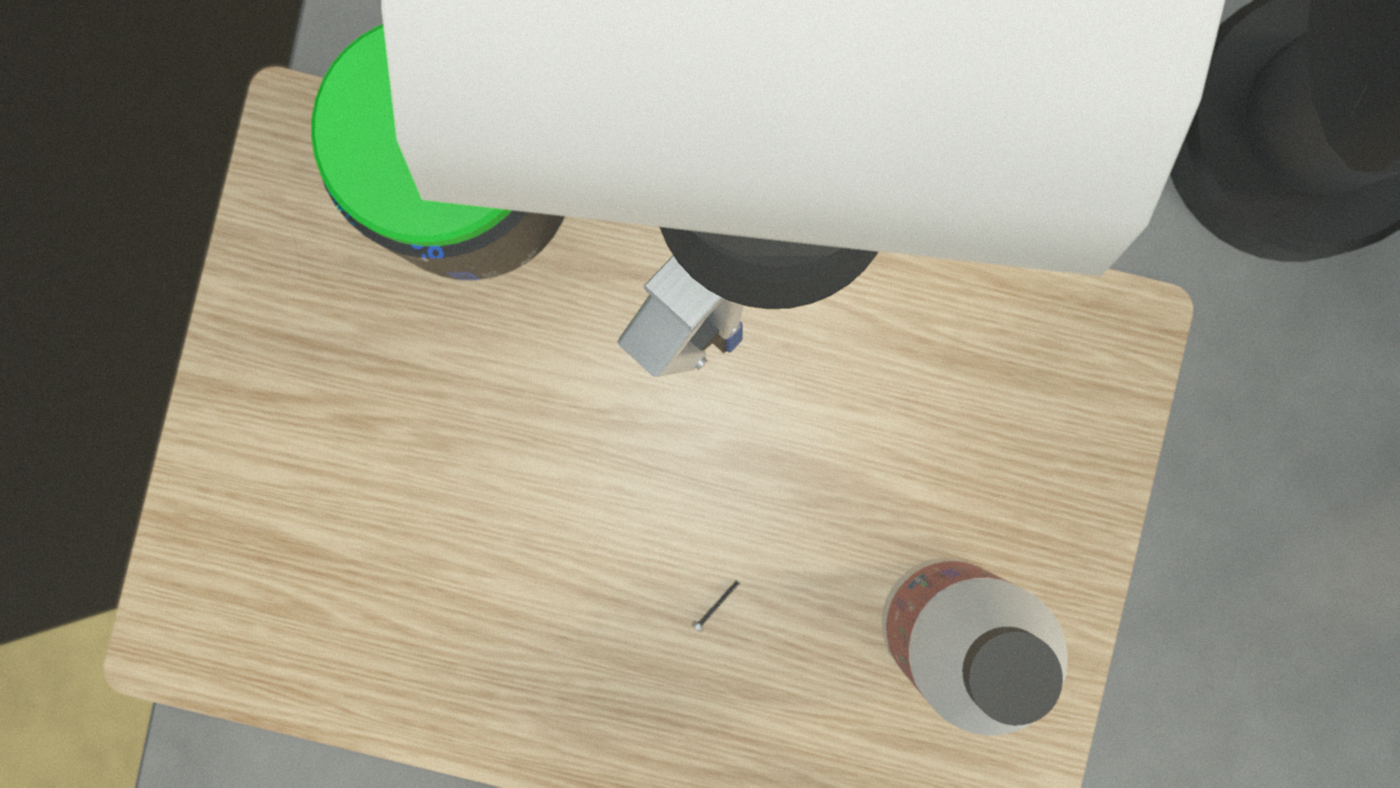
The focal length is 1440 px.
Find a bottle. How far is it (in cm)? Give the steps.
Location: (975, 646)
Edge pixels: (923, 695), (1026, 592)
Size in the image = sqrt((1026 - 923)**2 + (695 - 592)**2) = 146 px
Real size ~ 5.0 cm
Depth = focal length * real size / size in the image = 1440 * 5.0 / 146 = 49.3 cm
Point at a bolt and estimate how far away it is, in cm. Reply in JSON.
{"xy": [714, 607], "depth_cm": 58.8}
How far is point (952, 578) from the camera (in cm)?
52.7
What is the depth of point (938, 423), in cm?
59.4
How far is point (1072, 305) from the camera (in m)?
0.59
